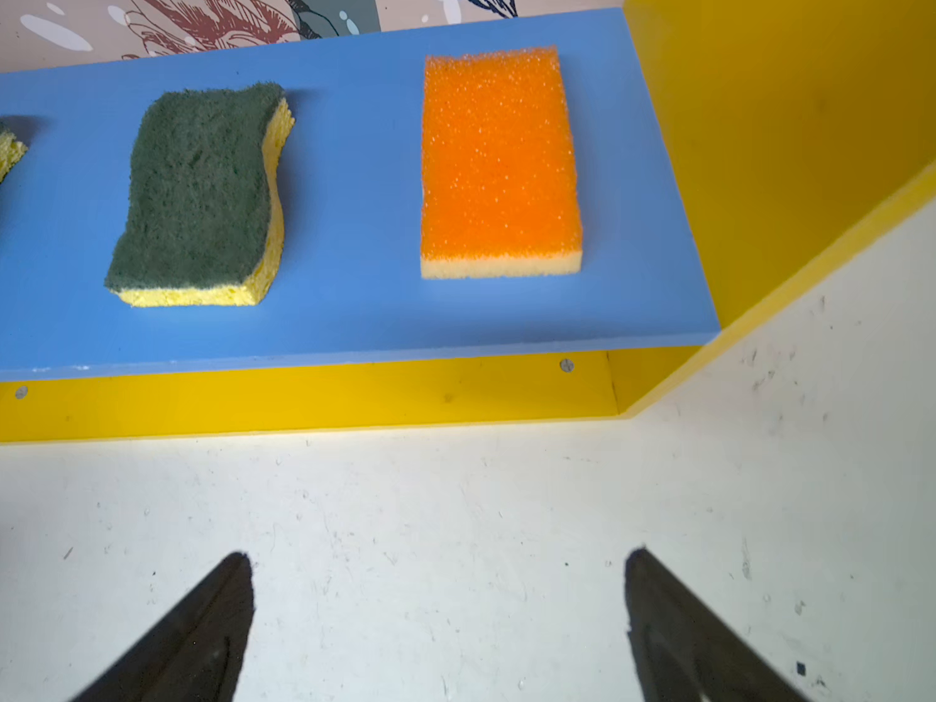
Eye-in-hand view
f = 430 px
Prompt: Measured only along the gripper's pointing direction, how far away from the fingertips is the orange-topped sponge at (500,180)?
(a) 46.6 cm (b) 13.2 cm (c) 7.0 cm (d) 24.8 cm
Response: (b) 13.2 cm

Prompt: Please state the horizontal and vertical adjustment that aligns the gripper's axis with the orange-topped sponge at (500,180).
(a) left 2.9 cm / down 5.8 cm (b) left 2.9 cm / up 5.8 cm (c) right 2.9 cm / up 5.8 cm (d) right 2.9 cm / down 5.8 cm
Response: (c) right 2.9 cm / up 5.8 cm

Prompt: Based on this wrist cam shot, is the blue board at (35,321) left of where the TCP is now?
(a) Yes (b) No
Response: (a) Yes

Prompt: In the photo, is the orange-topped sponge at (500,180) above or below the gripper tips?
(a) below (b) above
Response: (b) above

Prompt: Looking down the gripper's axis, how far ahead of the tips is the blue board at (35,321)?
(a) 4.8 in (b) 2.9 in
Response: (a) 4.8 in

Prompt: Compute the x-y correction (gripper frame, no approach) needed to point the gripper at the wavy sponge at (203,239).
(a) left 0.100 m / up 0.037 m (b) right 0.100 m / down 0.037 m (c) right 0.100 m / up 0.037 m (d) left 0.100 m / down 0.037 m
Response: (a) left 0.100 m / up 0.037 m

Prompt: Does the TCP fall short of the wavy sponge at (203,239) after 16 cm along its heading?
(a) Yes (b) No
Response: (b) No

